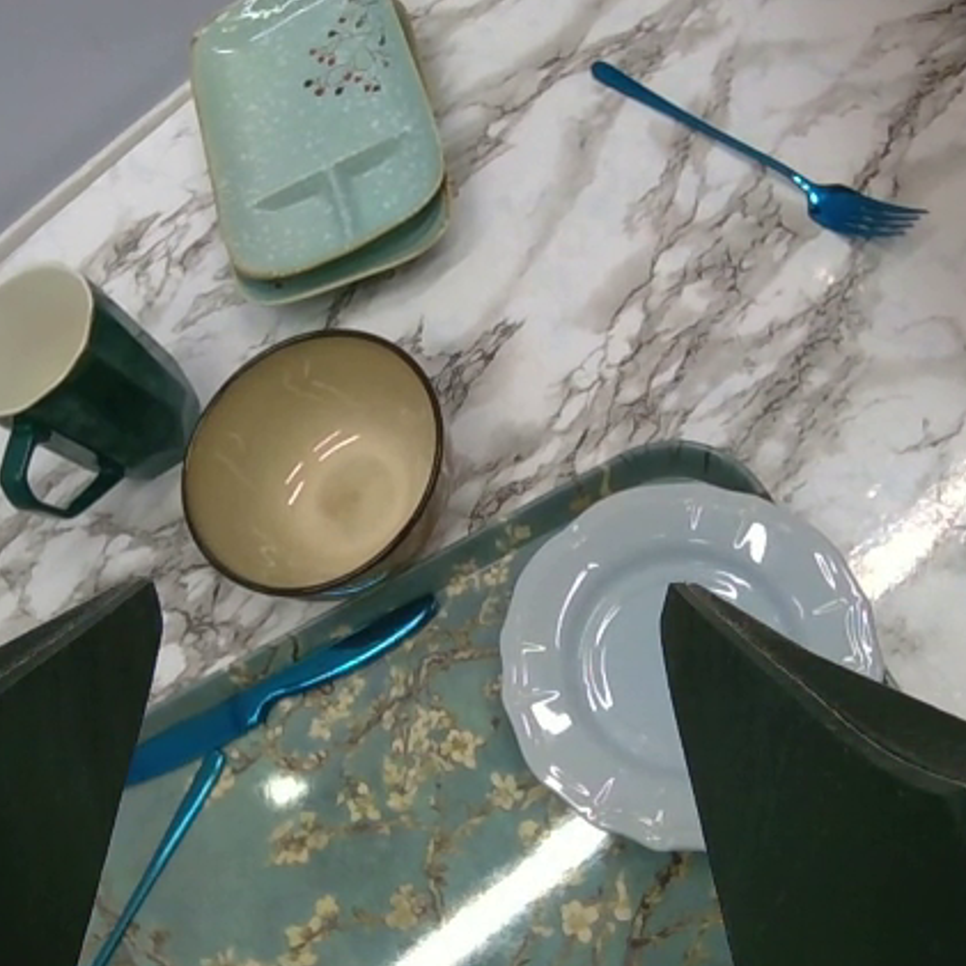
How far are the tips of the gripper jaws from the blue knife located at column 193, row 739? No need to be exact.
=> roughly 32cm
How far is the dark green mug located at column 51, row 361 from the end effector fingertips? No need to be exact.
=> roughly 33cm
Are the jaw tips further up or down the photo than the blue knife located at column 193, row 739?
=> up
